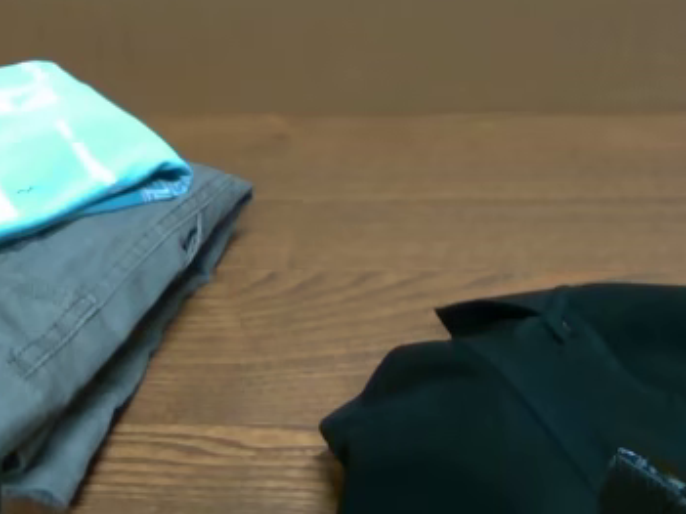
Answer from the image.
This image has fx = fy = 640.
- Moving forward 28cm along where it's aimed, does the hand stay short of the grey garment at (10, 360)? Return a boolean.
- false
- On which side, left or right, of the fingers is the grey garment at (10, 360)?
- left
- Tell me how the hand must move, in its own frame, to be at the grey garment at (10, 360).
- left 11.2cm; down 7.4cm; forward 12.7cm
